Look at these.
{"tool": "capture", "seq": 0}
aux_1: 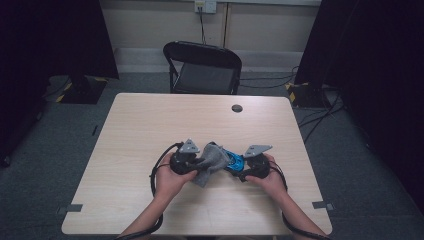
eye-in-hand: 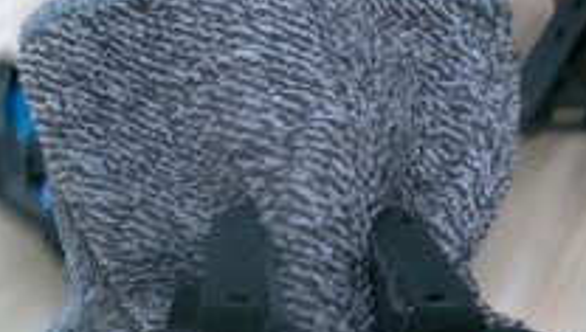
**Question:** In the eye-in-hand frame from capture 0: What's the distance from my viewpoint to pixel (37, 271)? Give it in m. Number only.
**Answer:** 0.18

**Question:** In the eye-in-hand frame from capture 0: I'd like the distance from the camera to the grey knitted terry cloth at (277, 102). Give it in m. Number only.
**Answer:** 0.09

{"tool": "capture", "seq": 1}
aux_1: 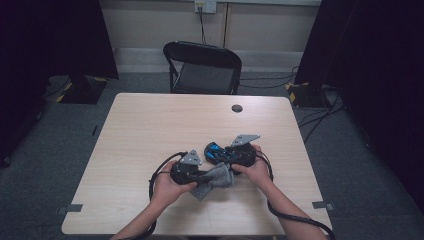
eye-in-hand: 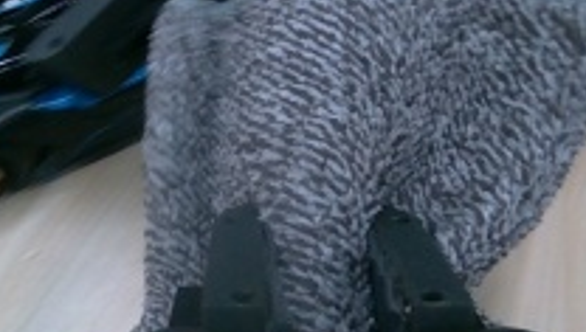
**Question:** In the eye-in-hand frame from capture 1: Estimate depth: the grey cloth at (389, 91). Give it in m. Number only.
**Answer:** 0.10

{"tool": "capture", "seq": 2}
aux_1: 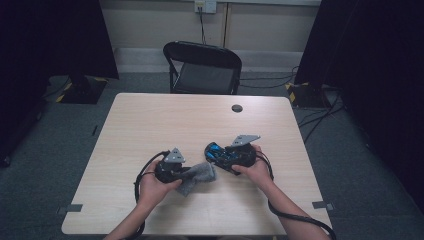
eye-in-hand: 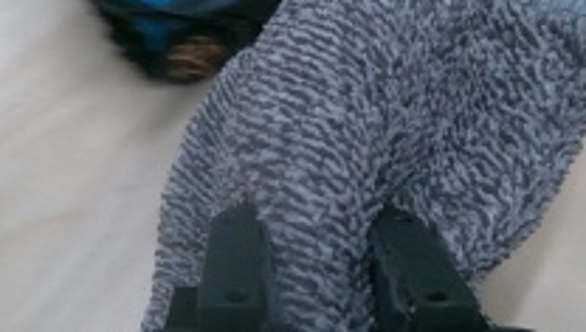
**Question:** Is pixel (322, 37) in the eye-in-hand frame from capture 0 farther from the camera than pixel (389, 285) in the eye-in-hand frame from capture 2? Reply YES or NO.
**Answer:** YES.

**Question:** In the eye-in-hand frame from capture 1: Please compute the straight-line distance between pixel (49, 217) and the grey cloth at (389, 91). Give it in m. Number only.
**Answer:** 0.11

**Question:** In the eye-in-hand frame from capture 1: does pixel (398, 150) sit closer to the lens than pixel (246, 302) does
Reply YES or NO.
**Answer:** NO.

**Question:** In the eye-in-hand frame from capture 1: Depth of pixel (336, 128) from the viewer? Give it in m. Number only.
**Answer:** 0.09

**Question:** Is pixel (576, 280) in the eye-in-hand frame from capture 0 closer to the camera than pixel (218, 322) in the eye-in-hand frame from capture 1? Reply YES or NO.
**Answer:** NO.

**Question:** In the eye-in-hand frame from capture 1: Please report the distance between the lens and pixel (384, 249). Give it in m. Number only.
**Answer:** 0.08

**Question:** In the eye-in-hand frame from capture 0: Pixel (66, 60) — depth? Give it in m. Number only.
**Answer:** 0.10

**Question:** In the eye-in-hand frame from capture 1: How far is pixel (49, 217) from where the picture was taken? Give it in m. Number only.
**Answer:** 0.17

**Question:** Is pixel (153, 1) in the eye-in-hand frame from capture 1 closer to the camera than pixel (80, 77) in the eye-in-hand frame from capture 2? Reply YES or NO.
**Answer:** YES.

